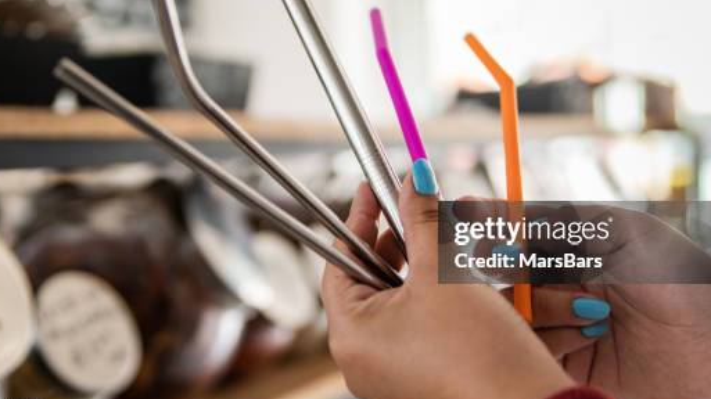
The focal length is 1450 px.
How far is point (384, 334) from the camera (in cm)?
66.9
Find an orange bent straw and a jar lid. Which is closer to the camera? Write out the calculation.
Orange bent straw: pixel (509, 150), depth: about 67.3 cm
Jar lid: pixel (88, 333), depth: about 119.0 cm
Compare the depths: 67.3 < 119.0
Closer: orange bent straw
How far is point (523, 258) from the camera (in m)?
0.694
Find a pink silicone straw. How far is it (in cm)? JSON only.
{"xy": [395, 89], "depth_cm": 68.2}
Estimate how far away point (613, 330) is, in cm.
79.8
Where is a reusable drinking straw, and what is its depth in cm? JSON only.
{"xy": [327, 65], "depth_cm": 66.4}
